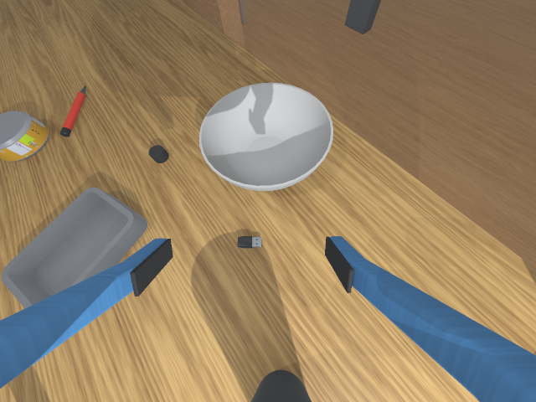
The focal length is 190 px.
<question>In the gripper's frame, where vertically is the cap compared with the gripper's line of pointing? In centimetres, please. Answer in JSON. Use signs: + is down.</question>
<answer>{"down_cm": -5.2}</answer>
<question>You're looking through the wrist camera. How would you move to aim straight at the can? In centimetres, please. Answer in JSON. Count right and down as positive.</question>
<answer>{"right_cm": -37.9, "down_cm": -8.0}</answer>
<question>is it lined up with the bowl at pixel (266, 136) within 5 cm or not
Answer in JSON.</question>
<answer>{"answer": false}</answer>
